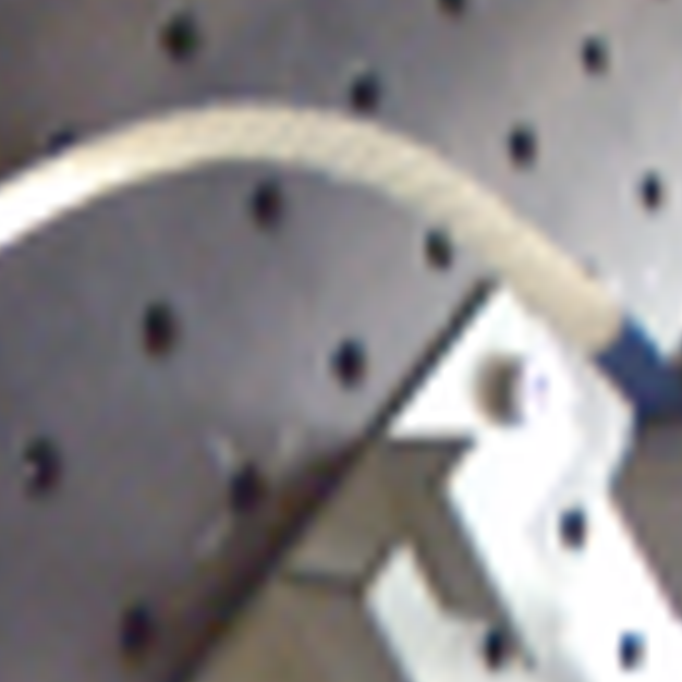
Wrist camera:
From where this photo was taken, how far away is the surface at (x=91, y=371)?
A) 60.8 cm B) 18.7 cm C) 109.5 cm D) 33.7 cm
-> B) 18.7 cm
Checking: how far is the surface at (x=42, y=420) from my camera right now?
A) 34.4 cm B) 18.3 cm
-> B) 18.3 cm
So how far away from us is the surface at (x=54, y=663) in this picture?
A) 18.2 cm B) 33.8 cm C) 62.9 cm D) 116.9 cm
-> A) 18.2 cm
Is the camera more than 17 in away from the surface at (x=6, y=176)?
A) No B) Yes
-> A) No
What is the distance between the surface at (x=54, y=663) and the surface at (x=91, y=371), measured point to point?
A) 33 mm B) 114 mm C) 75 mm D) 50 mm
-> A) 33 mm
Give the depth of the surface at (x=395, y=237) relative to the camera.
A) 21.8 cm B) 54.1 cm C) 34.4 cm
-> A) 21.8 cm
